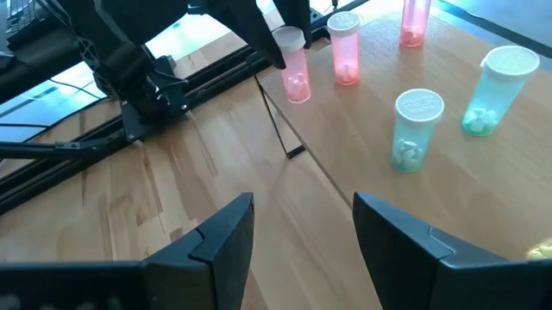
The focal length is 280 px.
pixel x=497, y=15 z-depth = 165 cm.
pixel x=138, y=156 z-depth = 50 cm.
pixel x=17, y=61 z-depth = 67 cm.
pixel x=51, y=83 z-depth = 72 cm.
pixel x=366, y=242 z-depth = 9 cm.
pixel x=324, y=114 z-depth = 26 cm.
